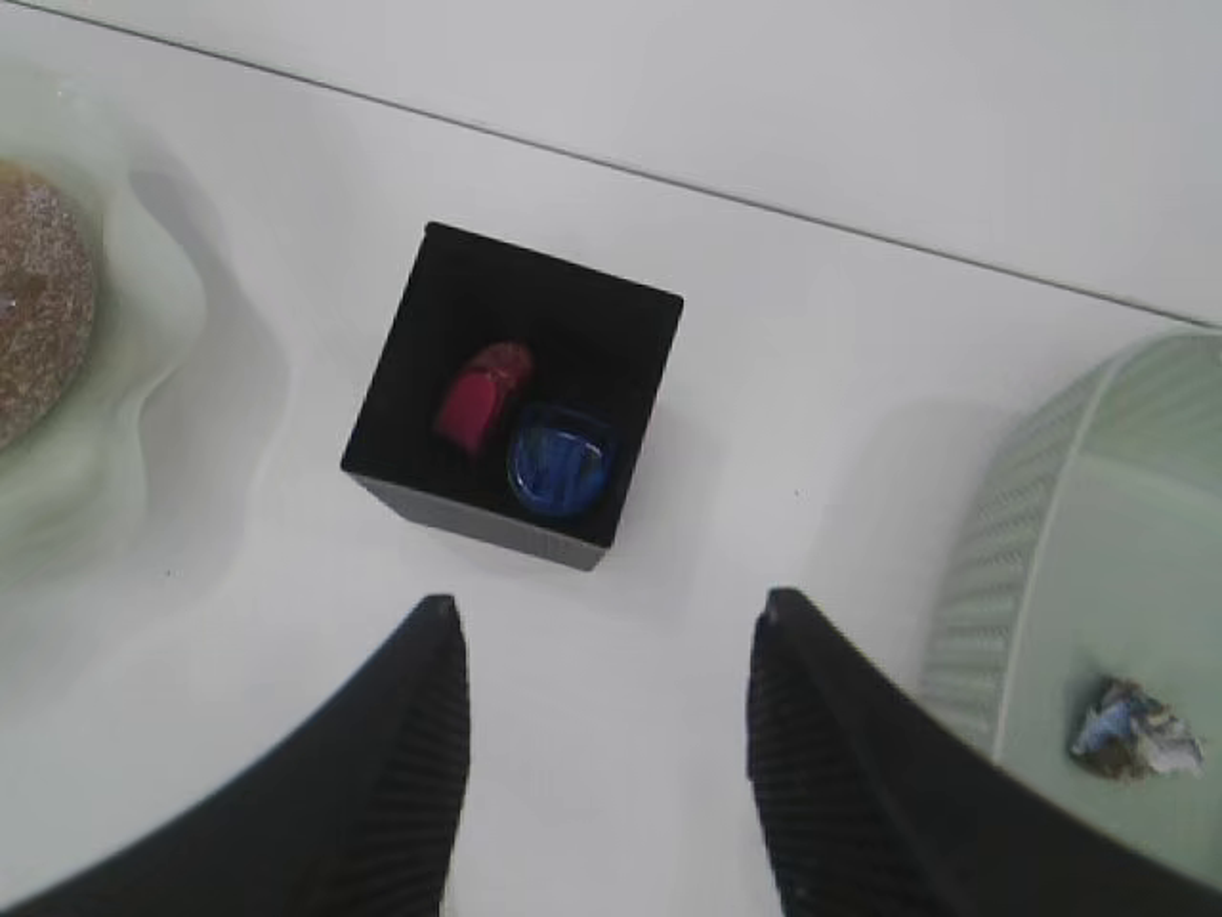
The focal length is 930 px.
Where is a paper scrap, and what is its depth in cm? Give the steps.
Location: (1135, 726)
Edge pixels: (1127, 780), (1148, 695)
Size in the image = sqrt((1148 - 1127)**2 + (780 - 695)**2) = 88 px
Physical size ~ 2.9 cm
Distance from the camera = focal length * physical size / size in the image = 930 * 2.9 / 88 = 30.6 cm
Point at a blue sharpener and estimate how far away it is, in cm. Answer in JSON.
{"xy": [560, 463], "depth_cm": 31.5}
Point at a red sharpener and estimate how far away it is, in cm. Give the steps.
Location: (480, 400)
Edge pixels: (451, 440), (514, 342)
Size in the image = sqrt((514 - 451)**2 + (440 - 342)**2) = 117 px
Physical size ~ 3.9 cm
Distance from the camera = focal length * physical size / size in the image = 930 * 3.9 / 117 = 31.0 cm
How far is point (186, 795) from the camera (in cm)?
31.1
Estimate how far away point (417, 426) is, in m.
0.28
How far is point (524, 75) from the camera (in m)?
0.37
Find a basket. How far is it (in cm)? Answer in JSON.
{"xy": [1032, 554], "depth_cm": 25.1}
